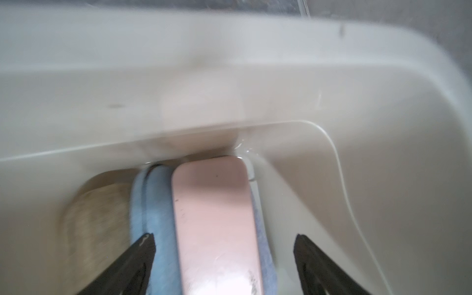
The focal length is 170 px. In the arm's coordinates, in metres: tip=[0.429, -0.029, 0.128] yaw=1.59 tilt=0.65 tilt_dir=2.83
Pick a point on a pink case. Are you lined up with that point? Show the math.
Pink case: pixel (214, 216)
Going straight down, the gripper lands at: (215, 220)
Offset right in the image ≈ -0.001 m
Offset up in the image ≈ 0.003 m
Image right, in the arm's axes = (cos(yaw), sin(yaw)) = (cos(1.59), sin(1.59)) = (-0.019, 1.000)
Image up, in the arm's axes = (-sin(yaw), cos(yaw)) = (-1.000, -0.019)
Move = offset right · image right + offset up · image up = -0.001 · (-0.019, 1.000) + 0.003 · (-1.000, -0.019) = (-0.003, -0.001) m
New position = tip + move = (0.429, -0.029) + (-0.003, -0.001) = (0.426, -0.030) m
Distance to move = √((-0.003)² + (-0.001)²) = 0.003 m
Lined up (within 0.02 m)? 0.003 < 0.02, so yes
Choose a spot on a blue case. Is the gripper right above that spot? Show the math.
Blue case: pixel (154, 204)
Going straight down, the gripper lands at: (215, 220)
Offset right in the image ≈ -0.050 m
Offset up in the image ≈ 0.014 m
Image right, in the arm's axes = (cos(yaw), sin(yaw)) = (cos(1.59), sin(1.59)) = (-0.019, 1.000)
Image up, in the arm's axes = (-sin(yaw), cos(yaw)) = (-1.000, -0.019)
Move = offset right · image right + offset up · image up = -0.050 · (-0.019, 1.000) + 0.014 · (-1.000, -0.019) = (-0.013, -0.050) m
New position = tip + move = (0.429, -0.029) + (-0.013, -0.050) = (0.416, -0.079) m
Distance to move = √((-0.013)² + (-0.050)²) = 0.052 m
Lined up (within 0.02 m)? 0.052 ≥ 0.02, so no
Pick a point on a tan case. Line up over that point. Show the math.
Tan case: pixel (96, 211)
Going straight down, the gripper lands at: (215, 220)
Offset right in the image ≈ -0.091 m
Offset up in the image ≈ 0.009 m
Image right, in the arm's axes = (cos(yaw), sin(yaw)) = (cos(1.59), sin(1.59)) = (-0.019, 1.000)
Image up, in the arm's axes = (-sin(yaw), cos(yaw)) = (-1.000, -0.019)
Move = offset right · image right + offset up · image up = -0.091 · (-0.019, 1.000) + 0.009 · (-1.000, -0.019) = (-0.007, -0.091) m
New position = tip + move = (0.429, -0.029) + (-0.007, -0.091) = (0.422, -0.120) m
Distance to move = √((-0.007)² + (-0.091)²) = 0.091 m
Lined up already (within 0.02 m)? 0.091 ≥ 0.02, so no
